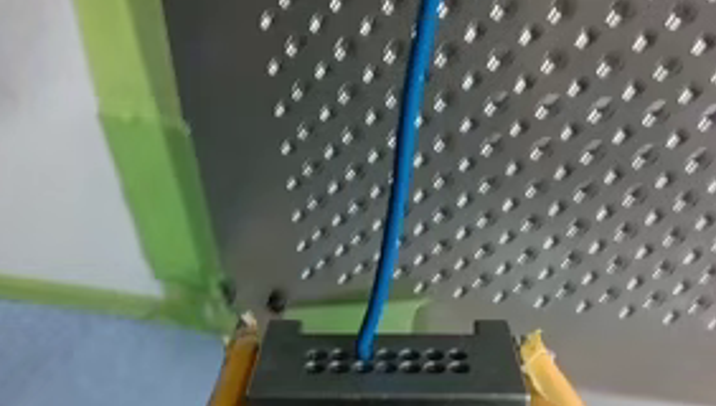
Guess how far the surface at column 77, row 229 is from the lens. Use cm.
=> 42.4 centimeters
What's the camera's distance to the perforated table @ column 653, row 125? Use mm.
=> 298 millimeters
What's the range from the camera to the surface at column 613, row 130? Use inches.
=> 11.9 inches
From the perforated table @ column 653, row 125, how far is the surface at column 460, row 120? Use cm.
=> 7.5 centimeters
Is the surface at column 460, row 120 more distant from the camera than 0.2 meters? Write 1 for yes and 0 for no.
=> 1
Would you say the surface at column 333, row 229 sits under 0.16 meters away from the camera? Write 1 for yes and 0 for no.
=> 0
